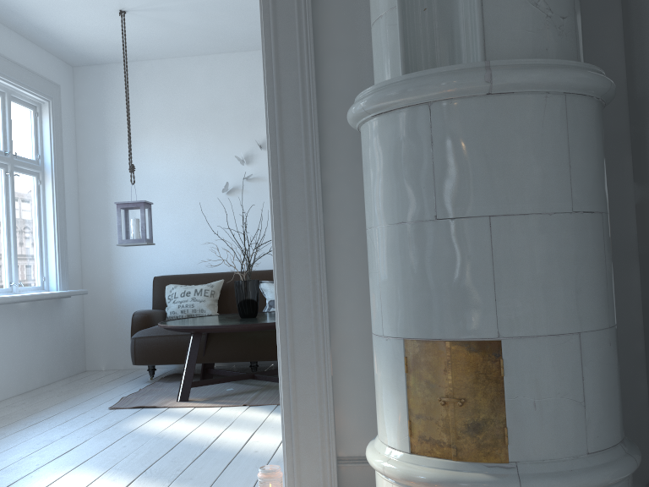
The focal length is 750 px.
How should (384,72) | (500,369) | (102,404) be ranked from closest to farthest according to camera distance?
1. (500,369)
2. (384,72)
3. (102,404)

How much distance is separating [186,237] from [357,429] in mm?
4413

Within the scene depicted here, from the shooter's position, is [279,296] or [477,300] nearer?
[477,300]

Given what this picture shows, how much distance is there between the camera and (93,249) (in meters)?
6.81

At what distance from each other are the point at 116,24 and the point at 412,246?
14.9ft

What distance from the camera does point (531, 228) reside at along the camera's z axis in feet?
6.37

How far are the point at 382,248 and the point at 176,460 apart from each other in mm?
1771

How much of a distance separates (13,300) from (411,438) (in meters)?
3.86

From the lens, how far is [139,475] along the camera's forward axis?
3141 millimetres

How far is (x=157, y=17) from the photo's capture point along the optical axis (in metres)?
5.70

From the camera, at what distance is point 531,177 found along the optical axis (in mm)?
1947

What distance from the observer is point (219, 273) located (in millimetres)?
6489

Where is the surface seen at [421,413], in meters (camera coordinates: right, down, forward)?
(0.26, 0.46, 2.03)

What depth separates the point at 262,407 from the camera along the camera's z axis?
14.9 feet

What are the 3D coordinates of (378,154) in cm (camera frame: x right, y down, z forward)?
(15, -25, 214)

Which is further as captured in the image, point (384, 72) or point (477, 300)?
point (384, 72)

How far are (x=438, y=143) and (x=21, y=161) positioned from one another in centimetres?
474

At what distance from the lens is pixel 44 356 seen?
5992 mm

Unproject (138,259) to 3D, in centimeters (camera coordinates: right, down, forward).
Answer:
(-170, 14, 677)

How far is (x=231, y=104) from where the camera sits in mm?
6724

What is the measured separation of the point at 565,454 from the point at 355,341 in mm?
859

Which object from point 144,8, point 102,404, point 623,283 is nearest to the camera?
point 623,283

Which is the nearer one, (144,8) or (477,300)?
(477,300)
